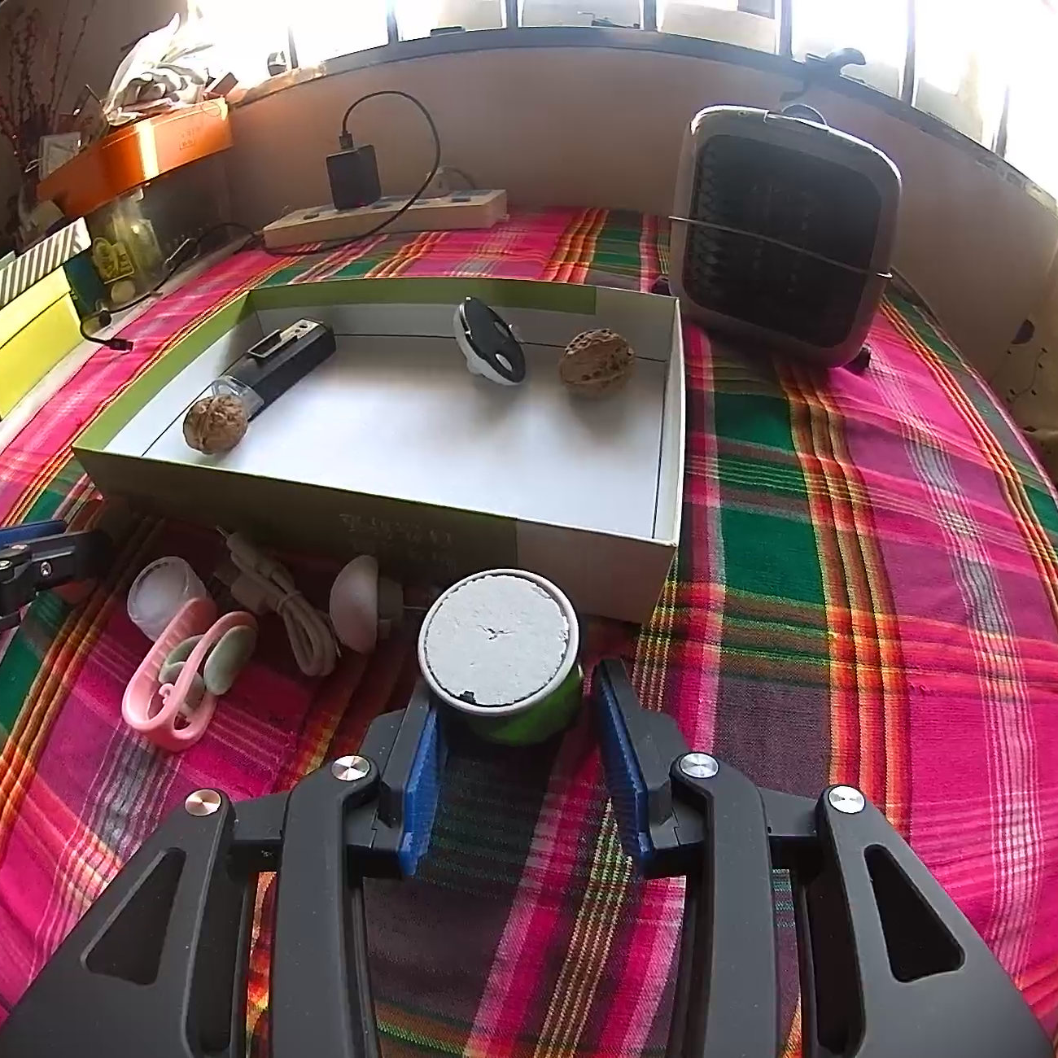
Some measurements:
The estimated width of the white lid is 3.4 cm.
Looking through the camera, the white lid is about 10.3 cm away.
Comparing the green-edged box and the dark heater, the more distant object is the dark heater.
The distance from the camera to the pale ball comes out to 12.1 cm.
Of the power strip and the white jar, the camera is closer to the white jar.
